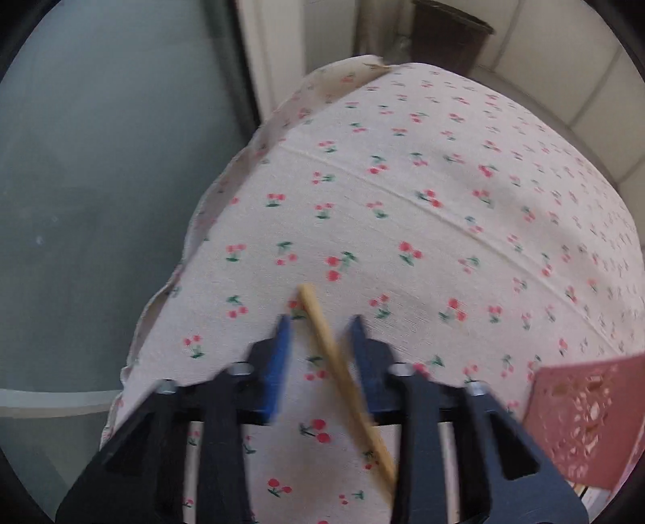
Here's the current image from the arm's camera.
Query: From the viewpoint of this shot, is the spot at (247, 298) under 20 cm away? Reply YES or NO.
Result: YES
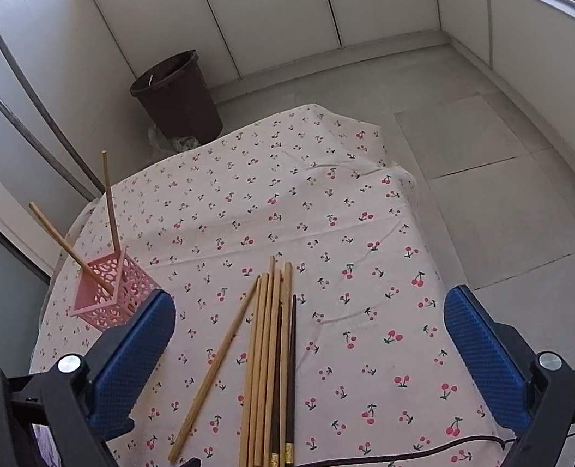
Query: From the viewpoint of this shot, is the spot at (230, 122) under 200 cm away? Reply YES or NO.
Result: YES
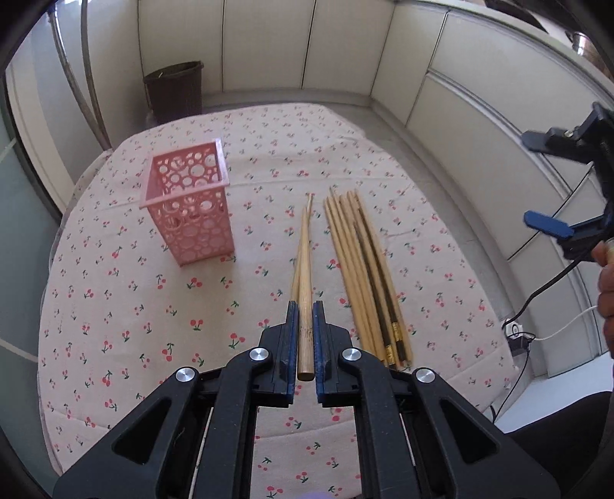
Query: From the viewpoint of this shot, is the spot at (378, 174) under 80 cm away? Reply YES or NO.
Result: YES
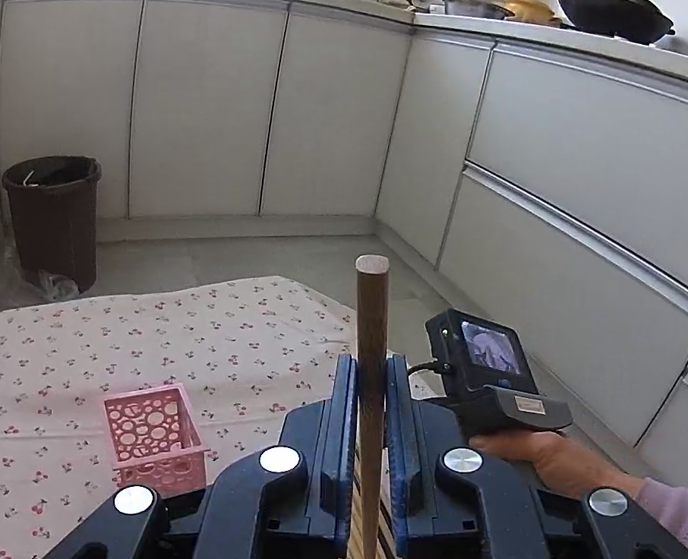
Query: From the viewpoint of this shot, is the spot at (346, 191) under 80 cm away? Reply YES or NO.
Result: NO
